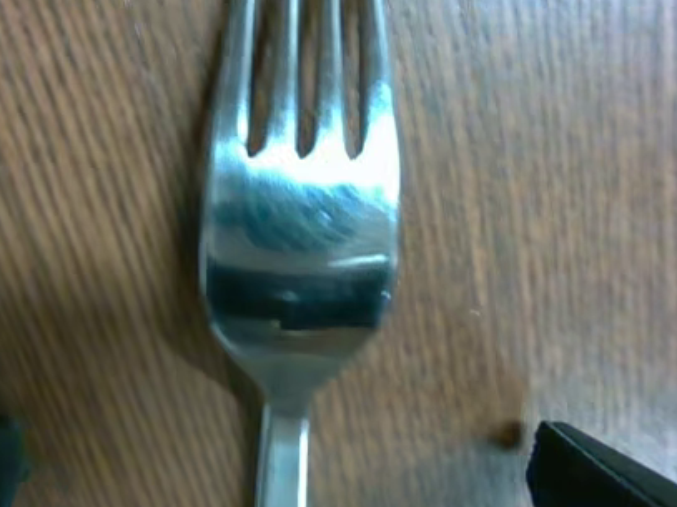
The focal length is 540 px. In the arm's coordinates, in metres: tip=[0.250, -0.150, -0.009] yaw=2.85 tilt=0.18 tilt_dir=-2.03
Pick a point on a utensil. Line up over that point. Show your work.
Utensil: pixel (301, 213)
Spot straight below the gripper: (268, 435)
Gap right in the image ~ 0.005 m
Gap up in the image ~ 0.042 m
Image right, in the arm's axes = (cos(yaw), sin(yaw)) = (cos(2.85), sin(2.85)) = (-0.958, 0.287)
Image up, in the arm's axes = (-sin(yaw), cos(yaw)) = (-0.287, -0.958)
Move = gap right * image right + gap up * image up = 0.005 * (-0.958, 0.287) + 0.042 * (-0.287, -0.958) = (-0.017, -0.039) m
Target = tip + move = (0.250, -0.150) + (-0.017, -0.039) = (0.233, -0.189) m
Length of the move = sqrt((-0.017)**2 + (-0.039)**2) = 0.043 m
Already lined up (within 0.02 m)? 0.043 >= 0.02, so no
